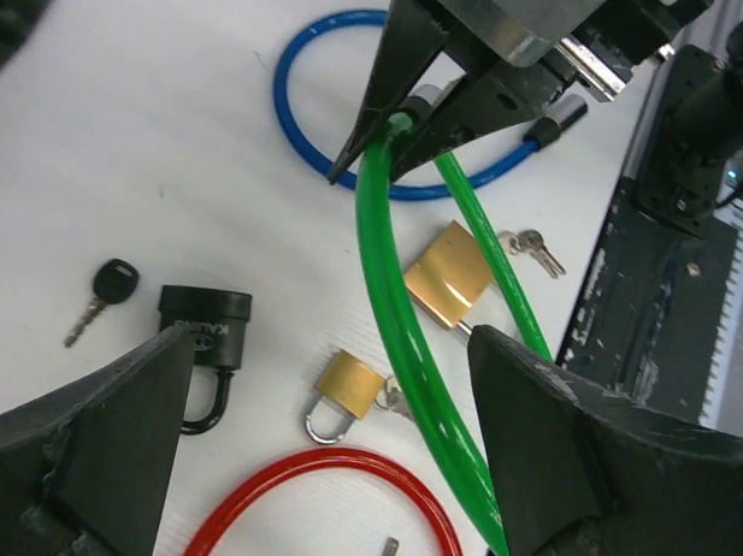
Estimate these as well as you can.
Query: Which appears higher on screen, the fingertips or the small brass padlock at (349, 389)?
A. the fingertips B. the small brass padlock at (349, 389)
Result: A.
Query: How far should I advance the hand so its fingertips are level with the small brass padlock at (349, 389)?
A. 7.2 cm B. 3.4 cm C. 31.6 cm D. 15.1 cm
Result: A.
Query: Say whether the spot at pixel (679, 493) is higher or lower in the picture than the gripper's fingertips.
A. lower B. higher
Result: A.
